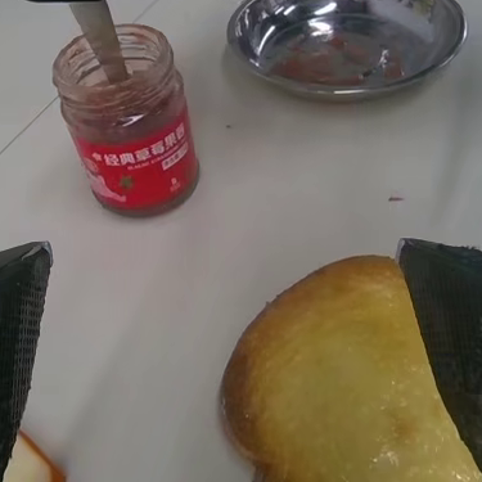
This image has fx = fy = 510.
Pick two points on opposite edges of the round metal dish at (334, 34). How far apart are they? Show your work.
Physical size ≈ 13.6 cm
Edges: (228, 34), (465, 34)
Size in the image = 465 - 228 = 237 px
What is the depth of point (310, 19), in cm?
34.5
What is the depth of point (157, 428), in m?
0.187
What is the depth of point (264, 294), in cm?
21.7
